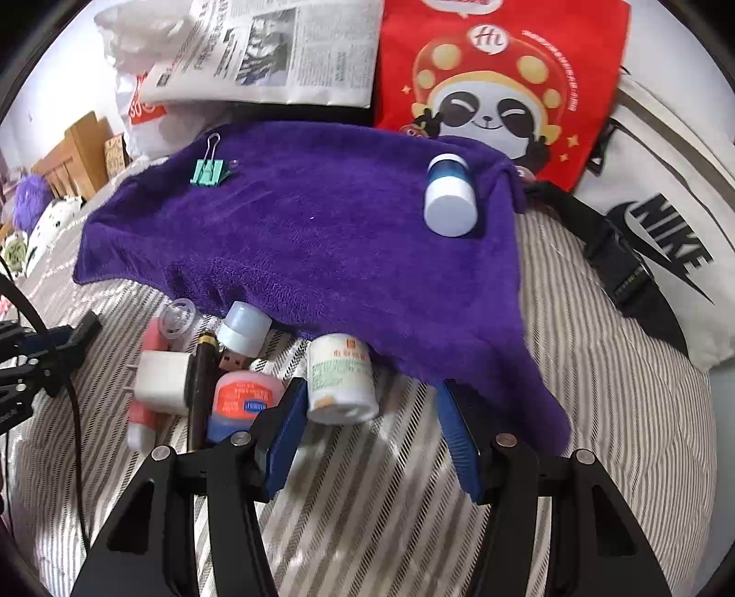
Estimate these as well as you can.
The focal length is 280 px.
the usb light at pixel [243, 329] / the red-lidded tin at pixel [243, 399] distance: 0.03 m
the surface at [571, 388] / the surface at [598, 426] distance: 0.03 m
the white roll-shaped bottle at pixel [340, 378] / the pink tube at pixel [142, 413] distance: 0.10 m
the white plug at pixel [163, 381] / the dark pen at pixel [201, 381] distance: 0.02 m
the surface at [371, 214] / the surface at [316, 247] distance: 0.05 m
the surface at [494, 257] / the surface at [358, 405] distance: 0.11 m
